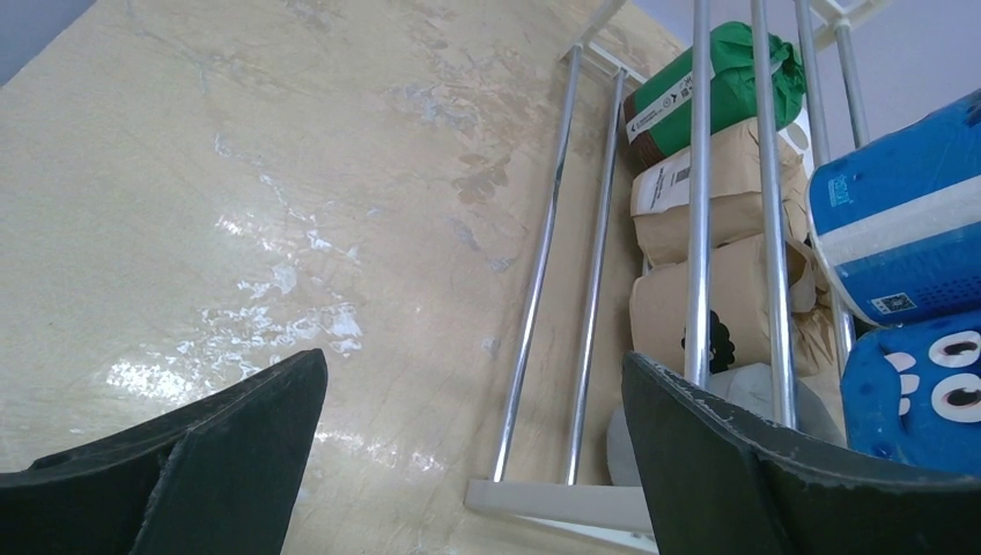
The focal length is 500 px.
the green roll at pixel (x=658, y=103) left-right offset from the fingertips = 6.2 inches to the right
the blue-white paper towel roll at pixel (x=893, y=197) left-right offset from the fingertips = 8.1 inches to the right
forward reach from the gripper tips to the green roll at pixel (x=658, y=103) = 13.7 inches
